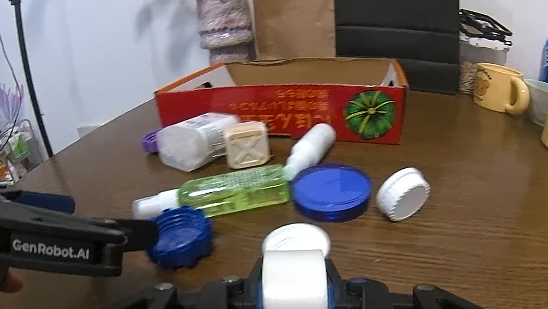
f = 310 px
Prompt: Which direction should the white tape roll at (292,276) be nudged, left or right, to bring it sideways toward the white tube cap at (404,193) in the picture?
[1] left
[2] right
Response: 2

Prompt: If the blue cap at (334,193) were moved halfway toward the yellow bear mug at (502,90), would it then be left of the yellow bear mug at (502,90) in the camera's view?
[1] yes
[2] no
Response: 1

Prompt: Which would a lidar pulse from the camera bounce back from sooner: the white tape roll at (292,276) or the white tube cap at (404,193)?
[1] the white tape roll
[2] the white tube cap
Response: 1

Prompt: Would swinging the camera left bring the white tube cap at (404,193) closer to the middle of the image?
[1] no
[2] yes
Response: 1

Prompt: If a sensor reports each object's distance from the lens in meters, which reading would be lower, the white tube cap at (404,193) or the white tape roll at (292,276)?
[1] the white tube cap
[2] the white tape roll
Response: 2

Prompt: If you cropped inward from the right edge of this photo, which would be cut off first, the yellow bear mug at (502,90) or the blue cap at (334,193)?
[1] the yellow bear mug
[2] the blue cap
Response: 1

